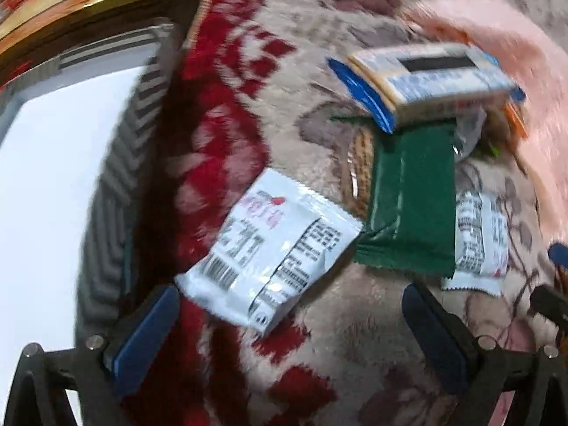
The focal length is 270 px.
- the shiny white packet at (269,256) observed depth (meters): 0.121
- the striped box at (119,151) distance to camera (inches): 4.4
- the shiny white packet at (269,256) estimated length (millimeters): 79
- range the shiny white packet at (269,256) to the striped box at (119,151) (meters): 0.091
